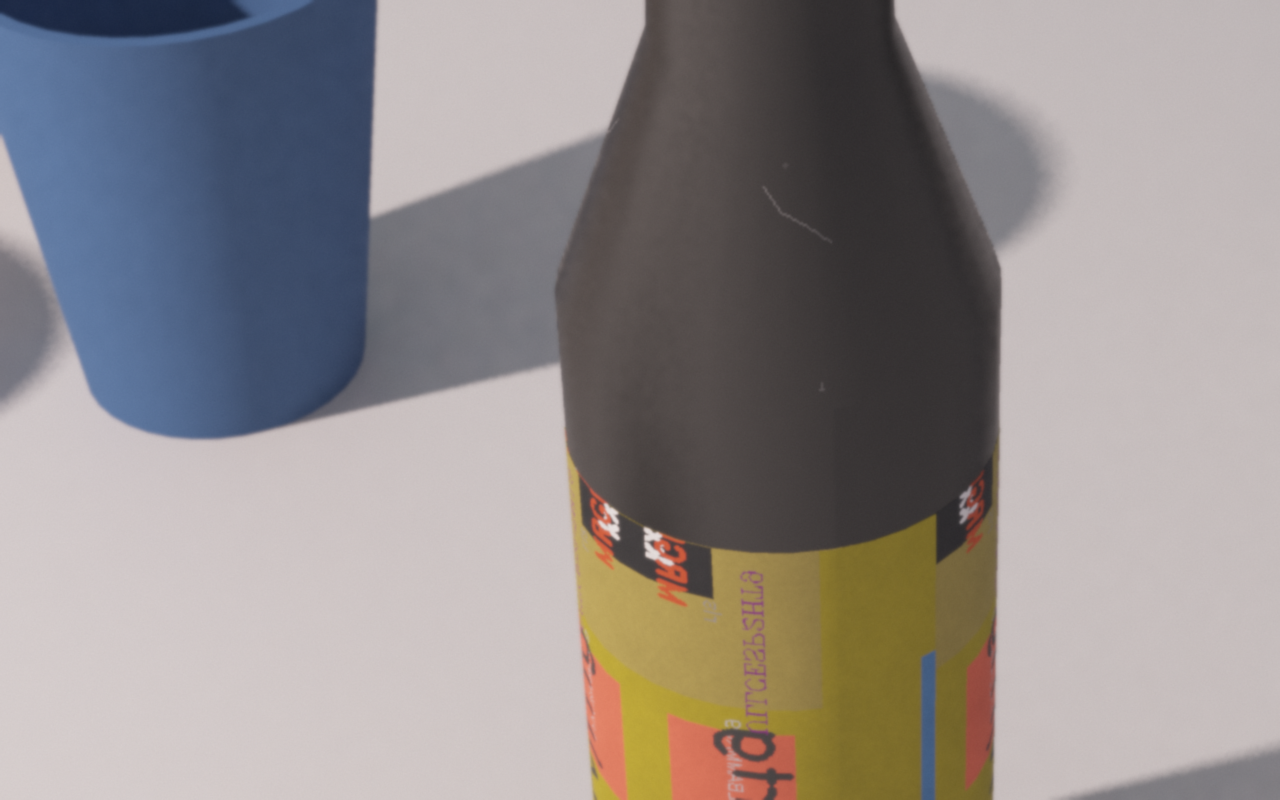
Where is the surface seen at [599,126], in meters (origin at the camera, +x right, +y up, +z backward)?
(-0.009, 0.061, -0.749)

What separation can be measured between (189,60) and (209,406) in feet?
0.275

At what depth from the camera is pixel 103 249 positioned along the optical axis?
631 millimetres

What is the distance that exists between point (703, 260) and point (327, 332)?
0.244 m

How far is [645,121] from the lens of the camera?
42.5cm

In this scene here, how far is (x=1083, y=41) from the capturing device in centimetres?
76.9

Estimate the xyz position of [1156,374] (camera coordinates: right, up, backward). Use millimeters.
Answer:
(102, 5, -663)

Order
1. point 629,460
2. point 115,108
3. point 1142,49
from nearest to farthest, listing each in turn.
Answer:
1. point 629,460
2. point 115,108
3. point 1142,49

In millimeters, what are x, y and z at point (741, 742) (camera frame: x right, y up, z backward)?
(14, -47, -461)

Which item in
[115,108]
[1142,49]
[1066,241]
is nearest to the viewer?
[115,108]

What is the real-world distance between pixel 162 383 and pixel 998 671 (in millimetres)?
174

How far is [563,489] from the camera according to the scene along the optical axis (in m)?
0.643

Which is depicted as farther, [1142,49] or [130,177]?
[1142,49]

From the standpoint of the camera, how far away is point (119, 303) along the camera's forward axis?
2.099 feet

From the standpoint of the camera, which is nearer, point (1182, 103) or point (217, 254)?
point (217, 254)

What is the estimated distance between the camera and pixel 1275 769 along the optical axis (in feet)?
1.870

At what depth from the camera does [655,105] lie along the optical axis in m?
0.423

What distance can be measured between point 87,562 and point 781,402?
24.0cm

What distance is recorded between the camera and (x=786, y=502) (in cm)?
43.5

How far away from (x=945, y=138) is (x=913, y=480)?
0.045 m

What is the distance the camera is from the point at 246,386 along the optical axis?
2.142 feet

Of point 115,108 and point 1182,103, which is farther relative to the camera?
point 1182,103

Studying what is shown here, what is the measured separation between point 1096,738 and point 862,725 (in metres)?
0.129
